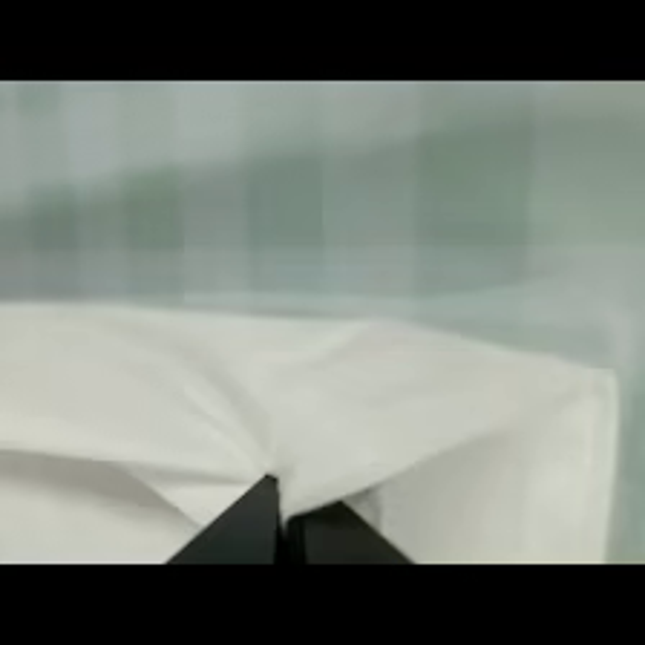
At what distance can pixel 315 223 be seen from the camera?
0.835ft

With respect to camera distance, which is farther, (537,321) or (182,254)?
(182,254)

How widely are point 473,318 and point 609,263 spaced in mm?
45

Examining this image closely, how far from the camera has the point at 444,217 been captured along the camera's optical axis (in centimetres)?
22.3

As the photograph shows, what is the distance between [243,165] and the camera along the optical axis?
0.269m

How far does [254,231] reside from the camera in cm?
27.3

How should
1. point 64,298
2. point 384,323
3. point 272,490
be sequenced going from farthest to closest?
point 64,298 → point 384,323 → point 272,490

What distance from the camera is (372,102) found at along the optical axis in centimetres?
22.8

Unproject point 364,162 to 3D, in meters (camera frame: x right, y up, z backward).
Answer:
(0.030, 0.070, -0.236)

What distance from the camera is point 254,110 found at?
0.258 meters

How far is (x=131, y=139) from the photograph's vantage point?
0.303 metres

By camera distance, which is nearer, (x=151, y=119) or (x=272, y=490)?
(x=272, y=490)

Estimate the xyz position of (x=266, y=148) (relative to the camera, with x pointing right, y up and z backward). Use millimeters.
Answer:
(-5, 83, -260)

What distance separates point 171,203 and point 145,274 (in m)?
0.040

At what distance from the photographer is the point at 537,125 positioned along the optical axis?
198 millimetres

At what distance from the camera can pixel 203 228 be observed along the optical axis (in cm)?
29.0

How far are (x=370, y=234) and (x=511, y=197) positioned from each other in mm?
52

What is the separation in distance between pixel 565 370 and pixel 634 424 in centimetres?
2.5

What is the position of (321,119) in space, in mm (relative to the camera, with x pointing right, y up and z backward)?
(15, 88, -242)

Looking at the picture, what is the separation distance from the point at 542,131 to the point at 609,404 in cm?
8.6

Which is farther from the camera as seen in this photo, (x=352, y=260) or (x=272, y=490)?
(x=352, y=260)

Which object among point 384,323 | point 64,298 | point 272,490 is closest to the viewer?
point 272,490

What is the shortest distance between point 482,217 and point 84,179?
20.2 centimetres
